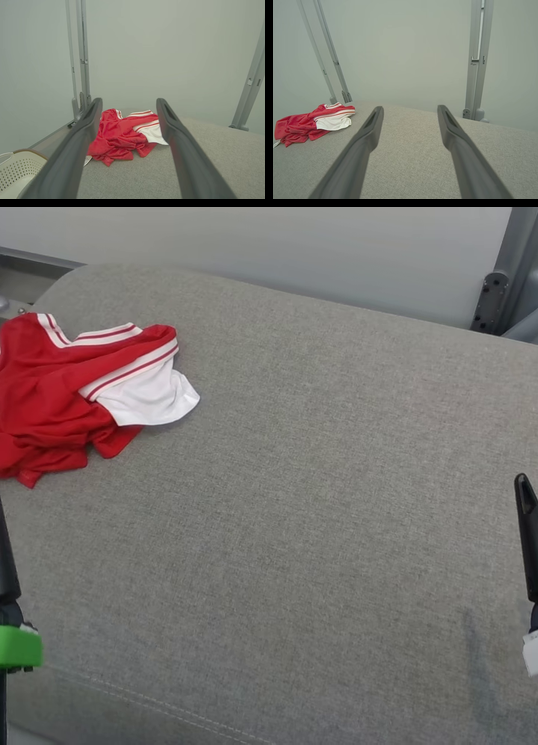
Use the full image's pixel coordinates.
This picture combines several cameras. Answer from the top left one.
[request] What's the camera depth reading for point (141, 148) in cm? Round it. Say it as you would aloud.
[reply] Thirty-six centimetres.
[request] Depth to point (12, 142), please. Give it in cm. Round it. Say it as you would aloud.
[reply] Fifty-nine centimetres.
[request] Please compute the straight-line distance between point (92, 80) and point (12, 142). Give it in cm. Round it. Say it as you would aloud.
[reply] Fifty-nine centimetres.
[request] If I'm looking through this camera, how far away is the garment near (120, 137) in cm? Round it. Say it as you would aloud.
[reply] Thirty-two centimetres.
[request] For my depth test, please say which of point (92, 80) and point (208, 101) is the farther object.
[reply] Point (92, 80).
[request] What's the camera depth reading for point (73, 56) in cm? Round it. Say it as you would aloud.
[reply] Eighty-eight centimetres.
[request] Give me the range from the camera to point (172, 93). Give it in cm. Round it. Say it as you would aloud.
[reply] Eighty-three centimetres.
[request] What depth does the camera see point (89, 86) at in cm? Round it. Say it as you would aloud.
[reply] One hundred three centimetres.
